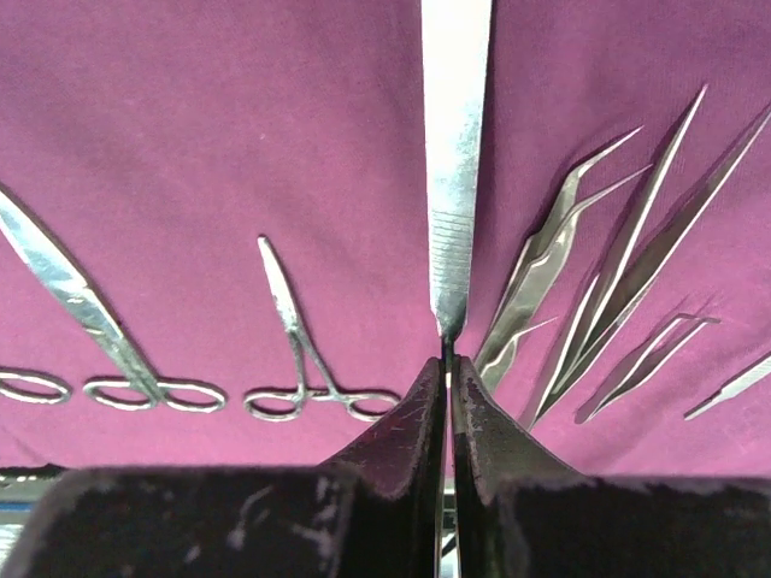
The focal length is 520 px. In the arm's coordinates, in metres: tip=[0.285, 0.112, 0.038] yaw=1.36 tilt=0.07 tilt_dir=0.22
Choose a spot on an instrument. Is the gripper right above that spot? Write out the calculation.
Instrument: pixel (302, 346)
Going straight down, the gripper lands at: (449, 312)
Offset right in the picture ≈ -0.051 m
Offset up in the picture ≈ -0.022 m
Picture right, in the arm's axes = (cos(yaw), sin(yaw)) = (cos(1.36), sin(1.36)) = (0.209, 0.978)
Picture up, in the arm's axes = (-sin(yaw), cos(yaw)) = (-0.978, 0.209)
Move = offset right · picture right + offset up · picture up = -0.051 · (0.209, 0.978) + (-0.022) · (-0.978, 0.209) = (0.011, -0.054) m
Goal = tip + move = (0.285, 0.112) + (0.011, -0.054) = (0.296, 0.058) m
Length of the move = √(0.011² + (-0.054)²) = 0.055 m
Lined up (within 0.02 m)? 0.055 ≥ 0.02, so no
